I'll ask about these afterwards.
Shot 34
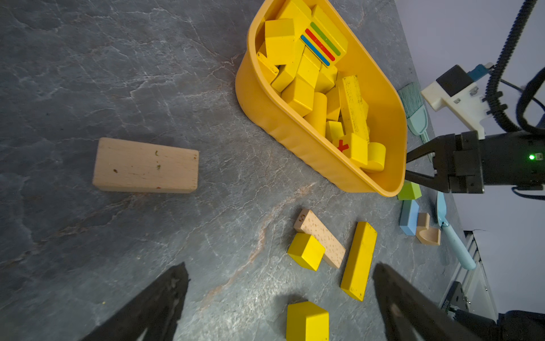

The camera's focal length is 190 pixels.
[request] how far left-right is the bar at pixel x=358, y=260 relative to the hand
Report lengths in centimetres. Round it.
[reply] right by 11 centimetres
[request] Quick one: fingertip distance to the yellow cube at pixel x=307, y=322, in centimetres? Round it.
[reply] 12 centimetres
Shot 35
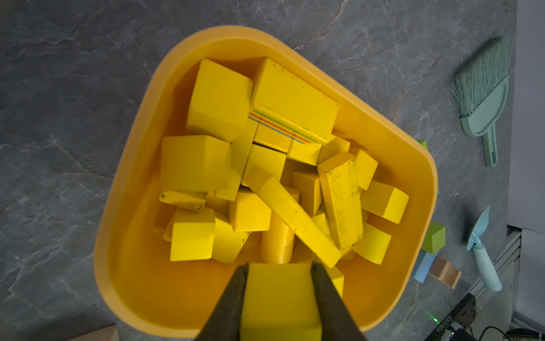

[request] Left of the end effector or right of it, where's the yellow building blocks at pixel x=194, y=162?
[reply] left
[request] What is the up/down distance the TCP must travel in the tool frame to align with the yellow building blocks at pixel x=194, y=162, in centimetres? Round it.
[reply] up by 4 centimetres
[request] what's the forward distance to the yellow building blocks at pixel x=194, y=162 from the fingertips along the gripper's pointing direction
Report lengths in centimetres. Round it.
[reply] 3 centimetres
